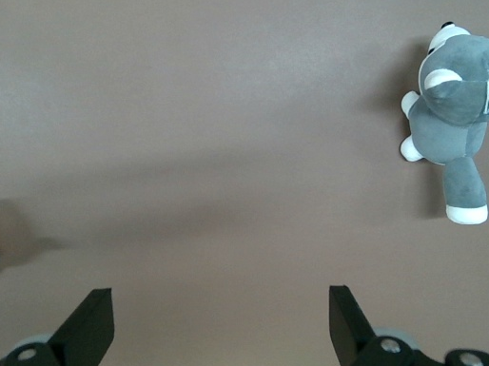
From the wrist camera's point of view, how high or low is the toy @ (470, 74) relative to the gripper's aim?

12.8 centimetres up.

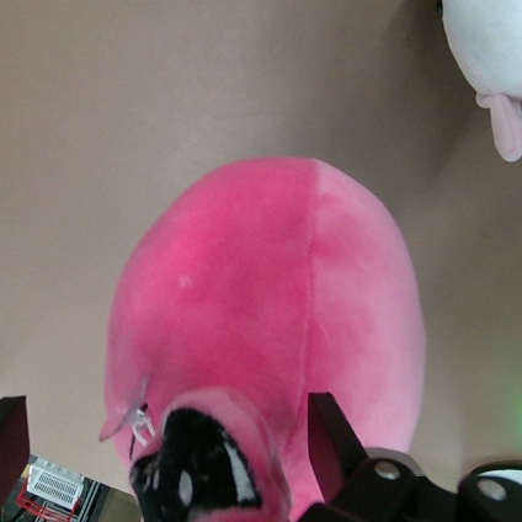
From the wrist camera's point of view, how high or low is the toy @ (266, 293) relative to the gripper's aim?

3.6 centimetres up.

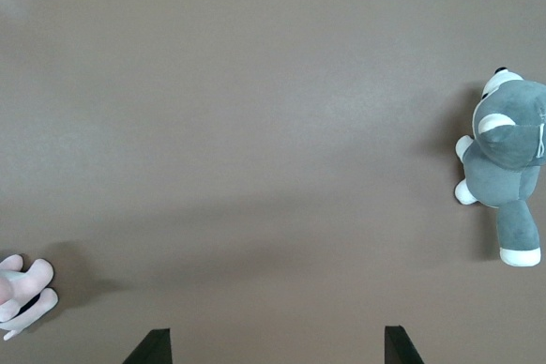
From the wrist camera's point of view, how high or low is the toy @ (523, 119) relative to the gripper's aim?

12.6 centimetres up.

